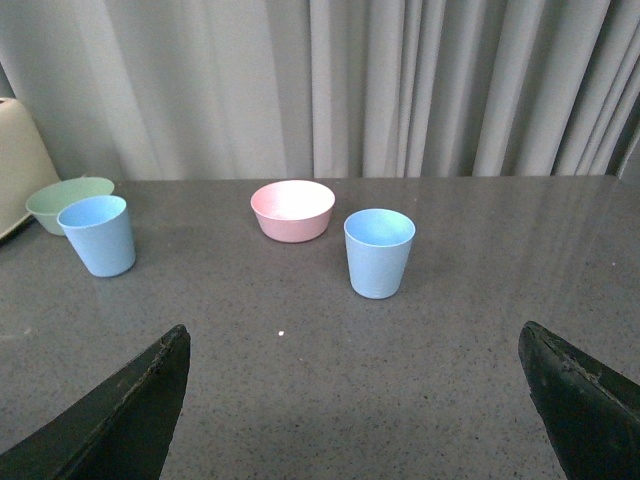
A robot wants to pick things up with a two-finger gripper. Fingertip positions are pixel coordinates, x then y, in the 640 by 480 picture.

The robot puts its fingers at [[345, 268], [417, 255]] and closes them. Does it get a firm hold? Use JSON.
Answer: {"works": true}

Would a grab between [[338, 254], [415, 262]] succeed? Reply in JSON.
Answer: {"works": true}

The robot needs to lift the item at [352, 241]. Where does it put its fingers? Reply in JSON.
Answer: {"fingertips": [[337, 262], [419, 265]]}

